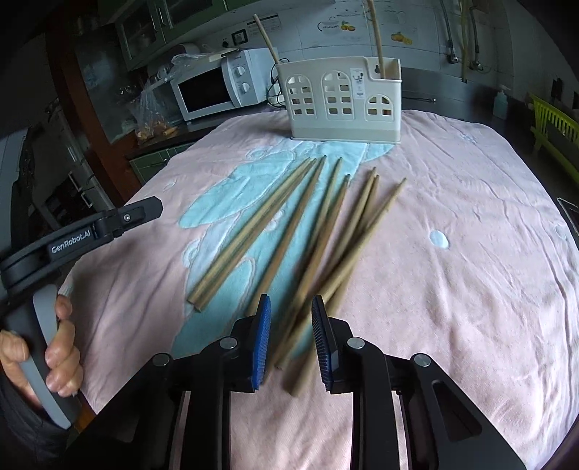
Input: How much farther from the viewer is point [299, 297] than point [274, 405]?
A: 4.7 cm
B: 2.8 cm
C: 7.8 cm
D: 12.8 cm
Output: A
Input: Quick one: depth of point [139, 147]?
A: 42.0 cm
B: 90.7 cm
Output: B
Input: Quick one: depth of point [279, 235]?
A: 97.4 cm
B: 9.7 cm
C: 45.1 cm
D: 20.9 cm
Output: D
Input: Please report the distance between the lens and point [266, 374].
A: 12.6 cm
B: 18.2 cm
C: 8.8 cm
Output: A
